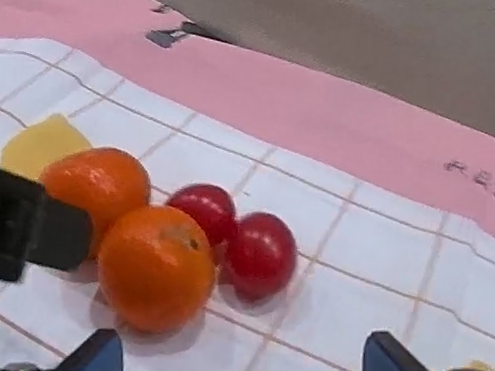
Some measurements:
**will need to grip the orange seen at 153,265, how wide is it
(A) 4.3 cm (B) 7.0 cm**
(A)

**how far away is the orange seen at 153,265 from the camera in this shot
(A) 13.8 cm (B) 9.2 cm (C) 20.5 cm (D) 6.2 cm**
(C)

